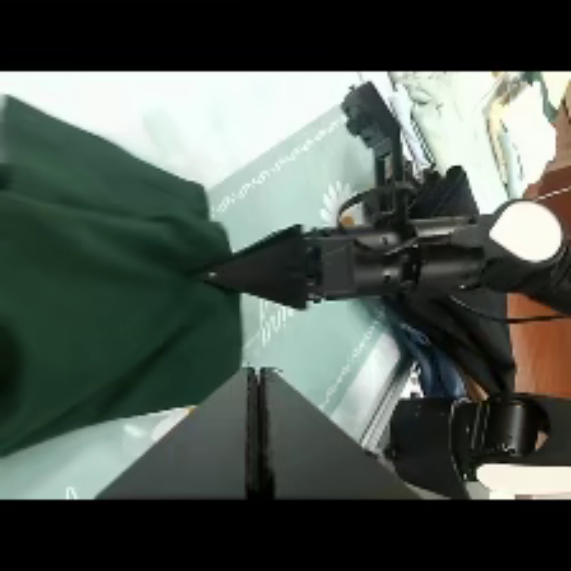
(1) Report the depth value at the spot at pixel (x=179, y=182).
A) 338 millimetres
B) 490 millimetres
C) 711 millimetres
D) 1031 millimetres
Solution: B
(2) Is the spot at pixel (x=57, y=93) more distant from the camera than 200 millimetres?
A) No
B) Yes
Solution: B
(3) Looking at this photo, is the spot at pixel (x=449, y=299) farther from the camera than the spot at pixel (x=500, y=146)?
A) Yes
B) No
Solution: B
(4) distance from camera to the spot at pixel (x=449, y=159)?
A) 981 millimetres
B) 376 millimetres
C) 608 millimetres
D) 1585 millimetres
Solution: A
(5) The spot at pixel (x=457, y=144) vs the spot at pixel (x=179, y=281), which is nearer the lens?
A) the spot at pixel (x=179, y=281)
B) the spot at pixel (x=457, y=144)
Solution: A
